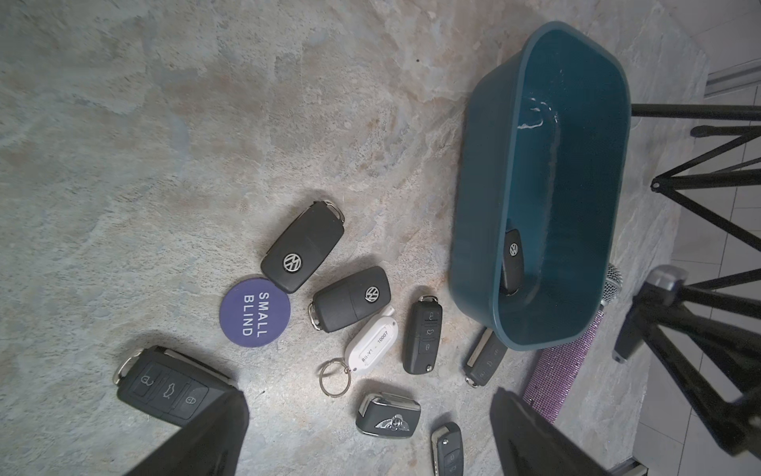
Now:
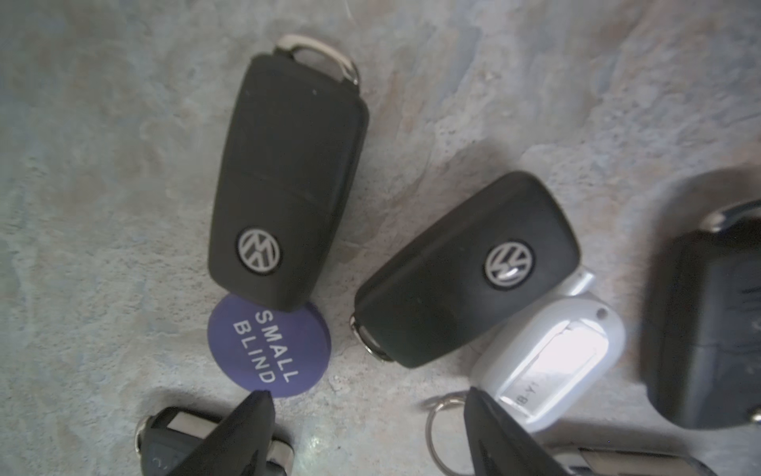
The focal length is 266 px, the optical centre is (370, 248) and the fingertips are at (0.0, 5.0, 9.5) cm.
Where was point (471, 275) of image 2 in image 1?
[361, 295]
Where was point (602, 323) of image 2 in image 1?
[393, 327]
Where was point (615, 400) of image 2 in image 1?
[393, 369]
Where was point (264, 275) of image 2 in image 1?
[290, 273]
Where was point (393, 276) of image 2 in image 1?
[334, 289]
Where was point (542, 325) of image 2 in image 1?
[376, 325]
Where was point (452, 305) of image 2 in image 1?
[354, 304]
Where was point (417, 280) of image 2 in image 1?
[343, 292]
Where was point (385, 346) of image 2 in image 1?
[322, 319]
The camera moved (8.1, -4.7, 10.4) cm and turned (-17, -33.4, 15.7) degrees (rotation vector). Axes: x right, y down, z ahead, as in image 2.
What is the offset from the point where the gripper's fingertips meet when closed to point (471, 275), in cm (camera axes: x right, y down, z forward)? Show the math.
Match in image 1: (361, 295)
Lens distortion: small, but non-square pixels can throw off triangulation
Depth by eye ≈ 7.3 cm
Right of the camera = (x − centre x) × depth ÷ focal length = (471 − 370) × 7.3 ÷ 266 = 2.8 cm
Down from the camera = (y − centre y) × depth ÷ focal length = (275 − 248) × 7.3 ÷ 266 = 0.7 cm
From the fingertips = (right, down, depth) − fingertips = (2.8, 0.7, 7.3) − (0.0, 5.0, 9.5) = (2.8, -4.3, -2.2) cm
Between the fingers? no
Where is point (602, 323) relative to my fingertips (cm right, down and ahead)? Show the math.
Match in image 1: (393, 327)
Lens distortion: small, but non-square pixels can throw off triangulation
Depth by eye ≈ 7.8 cm
Right of the camera ≈ 6.8 cm
Down from the camera ≈ 2.0 cm
From the fingertips = (right, down, depth) − fingertips = (6.8, 2.0, 7.8) − (0.0, 5.0, 9.5) = (6.8, -3.0, -1.7) cm
Between the fingers? no
